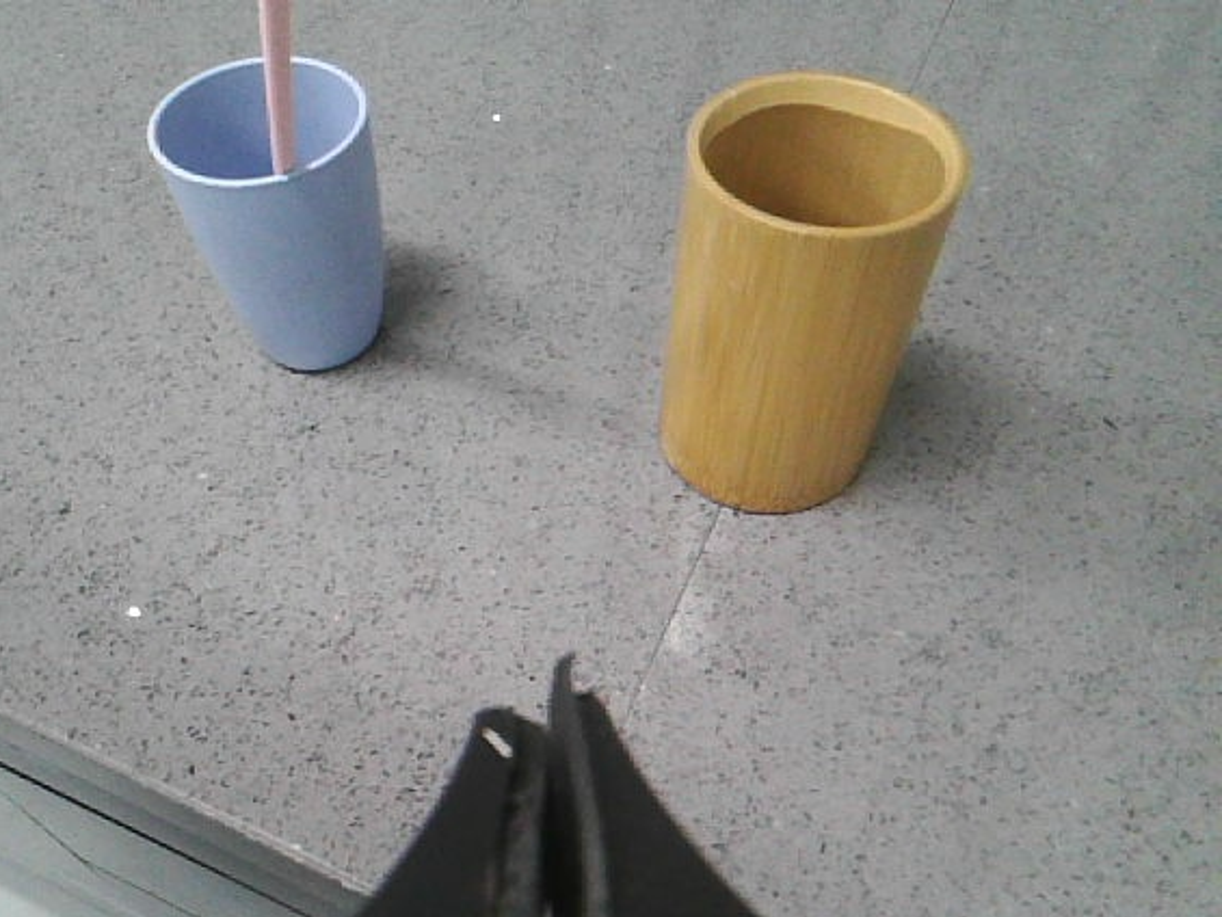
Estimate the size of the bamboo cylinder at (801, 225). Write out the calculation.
Actual span ≈ 14.8 cm
Endpoints: (703, 493), (856, 79)
Span in pixels = √((856 − 703)² + (493 − 79)²) = 441 px
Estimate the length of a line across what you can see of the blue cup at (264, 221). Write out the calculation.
Actual span ≈ 7.1 cm
Endpoints: (203, 252), (376, 166)
Span in pixels = √((376 − 203)² + (252 − 166)²) = 193 px
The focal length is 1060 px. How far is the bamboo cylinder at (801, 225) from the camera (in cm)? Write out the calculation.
Depth = focal length × actual span / span in pixels = 1060 × 14.8 / 441 = 35.6 cm
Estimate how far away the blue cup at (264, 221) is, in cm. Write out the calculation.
Depth = focal length × actual span / span in pixels = 1060 × 7.1 / 193 = 39.0 cm
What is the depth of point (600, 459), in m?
0.417
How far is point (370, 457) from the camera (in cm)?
42.3
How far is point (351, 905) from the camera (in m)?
0.338
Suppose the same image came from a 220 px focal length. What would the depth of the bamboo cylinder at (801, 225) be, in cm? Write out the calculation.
Depth = focal length × actual span / span in pixels = 220 × 14.8 / 441 = 7.4 cm
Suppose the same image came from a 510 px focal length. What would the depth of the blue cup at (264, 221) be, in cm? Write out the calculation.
Depth = focal length × actual span / span in pixels = 510 × 7.1 / 193 = 18.8 cm
